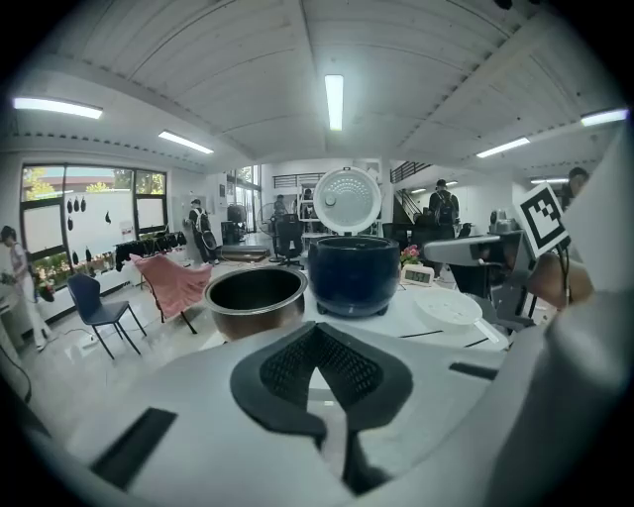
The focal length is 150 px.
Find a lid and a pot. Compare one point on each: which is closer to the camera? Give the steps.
Lid: at (347, 198), depth ≈ 56.3 cm
Pot: at (353, 271), depth ≈ 36.2 cm
Depths: 36.2 < 56.3
Closer to the camera: pot
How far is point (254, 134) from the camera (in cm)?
239.4
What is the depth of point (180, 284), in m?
1.056
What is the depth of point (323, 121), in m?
2.118
